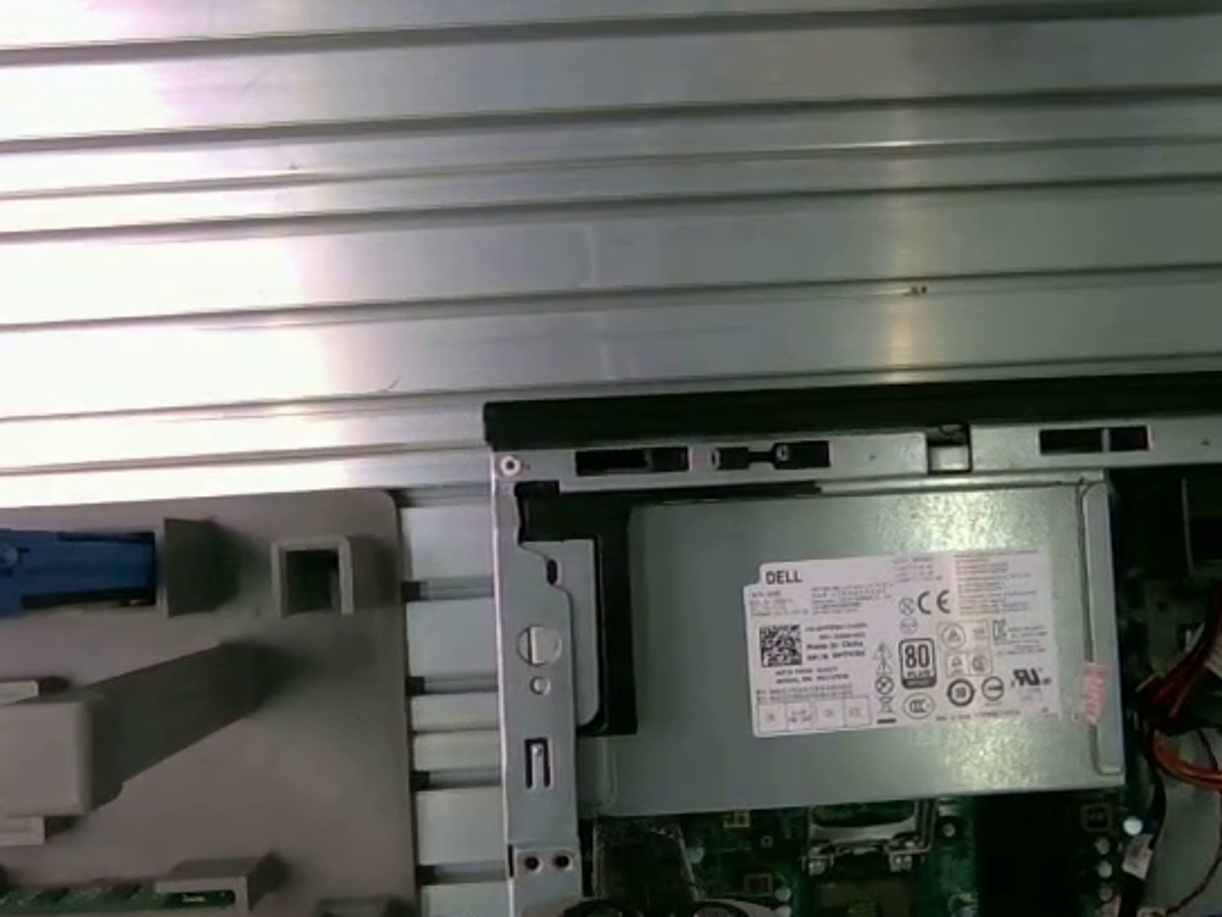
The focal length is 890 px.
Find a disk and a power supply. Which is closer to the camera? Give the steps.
Disk: pixel (14, 572), depth ≈ 24.8 cm
Power supply: pixel (870, 643), depth ≈ 21.9 cm
Depths: 21.9 < 24.8
Closer to the camera: power supply
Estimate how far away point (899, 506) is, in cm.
21.9
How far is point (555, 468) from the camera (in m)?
0.21
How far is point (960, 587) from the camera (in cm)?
21.9
